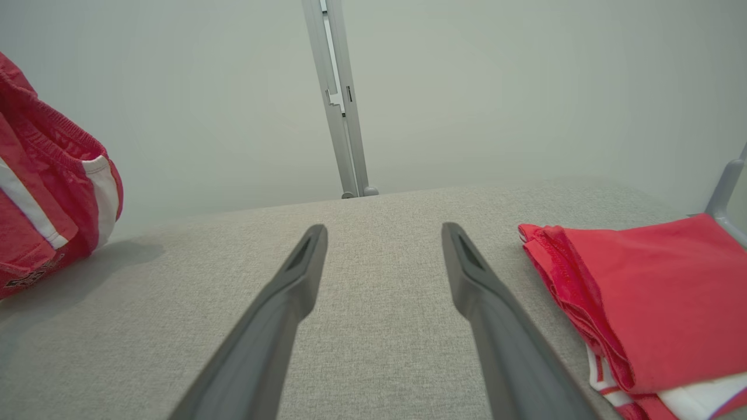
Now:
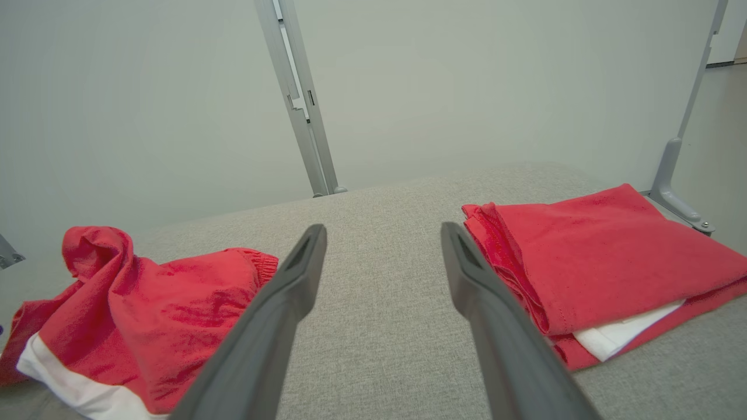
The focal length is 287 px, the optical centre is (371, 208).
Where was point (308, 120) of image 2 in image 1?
[344, 116]
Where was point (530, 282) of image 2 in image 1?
[612, 329]
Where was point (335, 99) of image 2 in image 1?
[374, 97]
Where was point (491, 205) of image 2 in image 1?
[559, 229]
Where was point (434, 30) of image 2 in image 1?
[485, 28]
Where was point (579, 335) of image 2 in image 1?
[664, 394]
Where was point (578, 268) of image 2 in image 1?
[661, 312]
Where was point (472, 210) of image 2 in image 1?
[531, 231]
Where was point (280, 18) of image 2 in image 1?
[324, 10]
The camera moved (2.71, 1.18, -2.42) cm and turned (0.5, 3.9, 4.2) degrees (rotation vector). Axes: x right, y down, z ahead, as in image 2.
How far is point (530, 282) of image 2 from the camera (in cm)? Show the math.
In image 1: (612, 329)
Lens distortion: too large to triangulate
Depth ≈ 20.3 cm
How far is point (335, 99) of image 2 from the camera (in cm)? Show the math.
In image 1: (374, 97)
Lens distortion: small
Corrected for the turn = (374, 97) rotated by (-0.5, -3.9, -4.2) degrees = (346, 100)
Disparity in x = 346 − 335 = 11 px
Pixels from centre = 346 − 371 = -25 px
Depth = (focal length × move right − pixels from centre × move ahead) ÷ disparity = (287 × 2.71 − (-25) × (-2.42)) ÷ 11 = (777.77 − 60.5) ÷ 11 = 717.27 ÷ 11 = 65.2 cm
